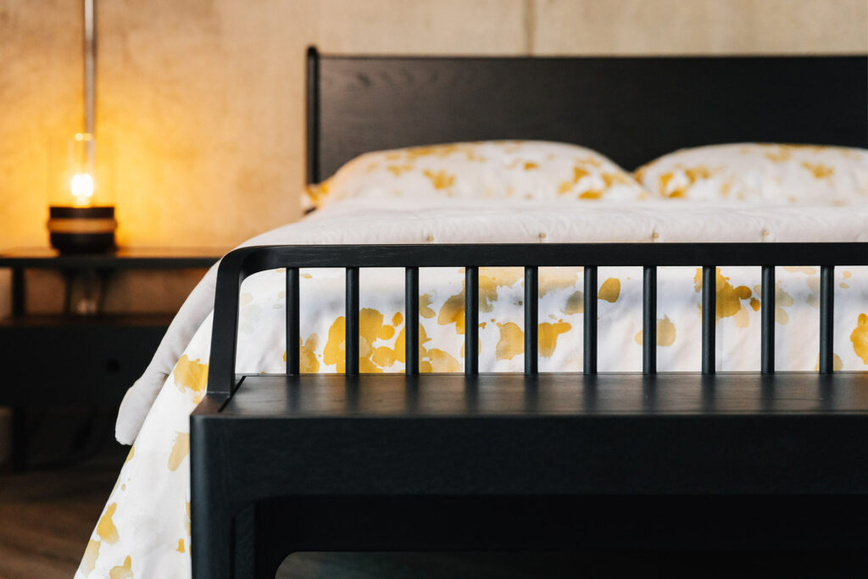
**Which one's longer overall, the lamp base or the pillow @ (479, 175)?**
pillow

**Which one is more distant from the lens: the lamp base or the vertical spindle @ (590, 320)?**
lamp base

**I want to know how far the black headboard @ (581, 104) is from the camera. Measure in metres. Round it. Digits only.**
3.1

